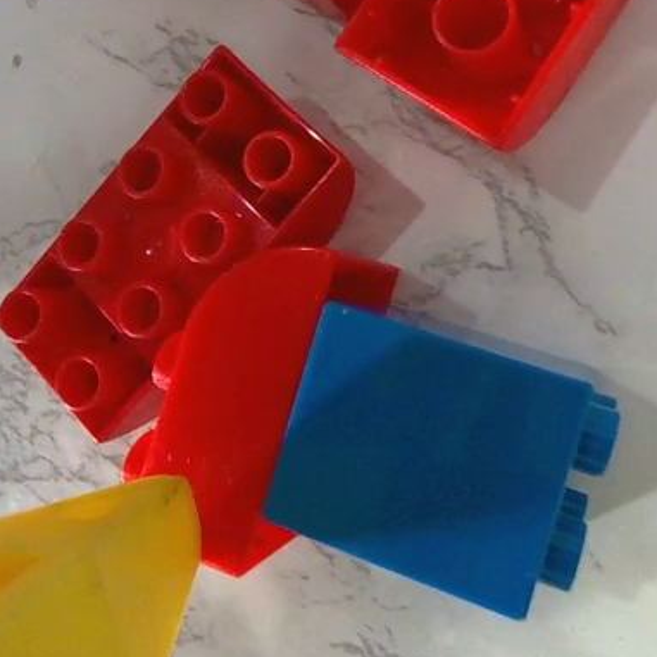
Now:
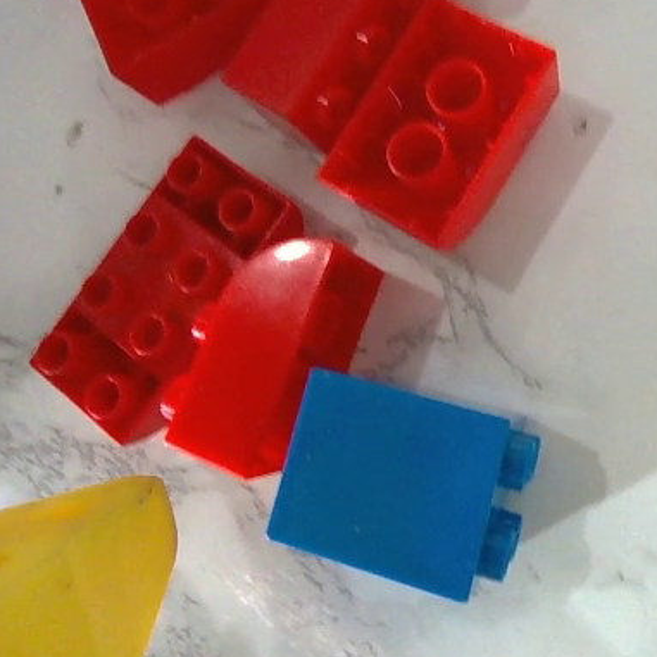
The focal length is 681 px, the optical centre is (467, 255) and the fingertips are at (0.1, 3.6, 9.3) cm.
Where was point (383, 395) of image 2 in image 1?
[419, 344]
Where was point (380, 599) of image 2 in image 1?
[404, 580]
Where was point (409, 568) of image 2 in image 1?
[450, 572]
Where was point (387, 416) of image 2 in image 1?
[425, 371]
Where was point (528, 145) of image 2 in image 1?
[619, 15]
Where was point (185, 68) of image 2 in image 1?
out of view
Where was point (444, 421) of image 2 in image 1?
[501, 380]
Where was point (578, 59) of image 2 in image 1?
out of view
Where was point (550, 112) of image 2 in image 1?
out of view
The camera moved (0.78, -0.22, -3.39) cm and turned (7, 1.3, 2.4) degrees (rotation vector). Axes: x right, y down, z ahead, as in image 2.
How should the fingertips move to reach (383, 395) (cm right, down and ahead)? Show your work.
Same point in image 1: (419, 344)
Lens distortion: small
With the camera's turn undone = (419, 344) rotated by (-7, -1.3, -2.4) degrees = (408, 433)
Disparity in y = 433 - 395 = 38 px
Pixels from centre = 433 - 255 = 178 px
Depth = (focal length * move down - pixels from centre * move ahead) / disparity = (681 * (-0.22) - 178 * (-3.39)) / 38 = (-149.82 - (-603.42)) / 38 = 453.6 / 38 = 11.9 cm
Right of the camera = (x - centre x) * depth / focal length = (383 - 467) * 11.9 / 681 = -1.5 cm
Down from the camera = (y - centre y) * depth / focal length = (395 - 255) * 11.9 / 681 = 2.4 cm
Offset = (right, down, depth) - fingertips = (-1.5, 2.4, 11.9) - (0.1, 3.6, 9.3) = (-1.6, -1.2, 2.6) cm
Between the fingers? no
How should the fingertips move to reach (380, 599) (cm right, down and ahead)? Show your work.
Same point in image 1: (404, 580)
Lens distortion: small
With the camera's turn undone = (404, 580) rotated by (-7, -1.3, -2.4) degrees = (400, 693)
Disparity in y = 693 - 599 = 94 px
Pixels from centre = 693 - 255 = 438 px
Depth = (focal length * move down - pixels from centre * move ahead) / disparity = (681 * (-0.22) - 438 * (-3.39)) / 94 = (-149.82 - (-1484.82)) / 94 = 1335 / 94 = 14.2 cm
Right of the camera = (x - centre x) * depth / focal length = (380 - 467) * 14.2 / 681 = -1.8 cm
Down from the camera = (y - centre y) * depth / focal length = (599 - 255) * 14.2 / 681 = 7.2 cm
Offset = (right, down, depth) - fingertips = (-1.8, 7.2, 14.2) - (0.1, 3.6, 9.3) = (-1.9, 3.6, 4.9) cm
Between the fingers? no
